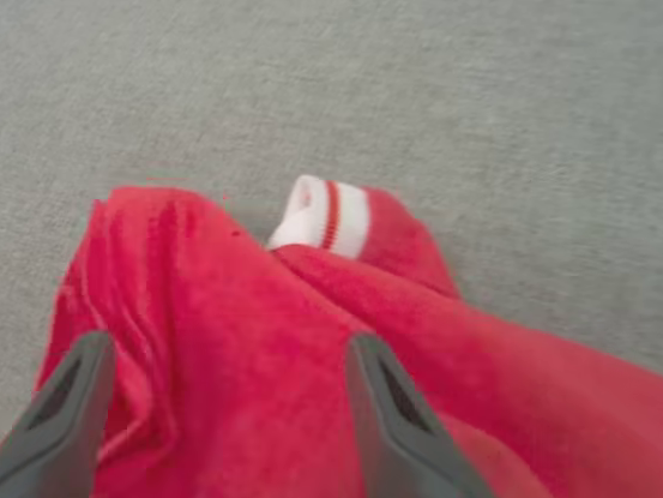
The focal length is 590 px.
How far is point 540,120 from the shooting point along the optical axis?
0.20m

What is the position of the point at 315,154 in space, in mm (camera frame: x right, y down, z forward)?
(-6, -32, 205)

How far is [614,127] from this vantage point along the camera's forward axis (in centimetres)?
19.4

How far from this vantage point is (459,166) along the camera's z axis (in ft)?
0.64

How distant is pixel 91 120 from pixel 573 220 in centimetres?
18.0

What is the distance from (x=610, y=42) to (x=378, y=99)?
7.7 centimetres

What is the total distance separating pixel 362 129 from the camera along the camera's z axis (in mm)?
208

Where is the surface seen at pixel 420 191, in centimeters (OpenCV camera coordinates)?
(2.7, -1.8, 19.2)

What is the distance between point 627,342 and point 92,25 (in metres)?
0.25

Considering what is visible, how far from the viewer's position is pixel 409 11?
236 millimetres

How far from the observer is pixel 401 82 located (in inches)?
8.52

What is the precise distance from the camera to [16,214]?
0.21 meters

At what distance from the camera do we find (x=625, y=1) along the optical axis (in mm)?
223

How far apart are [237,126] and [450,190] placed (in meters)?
0.08

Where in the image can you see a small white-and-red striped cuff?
[325,216]
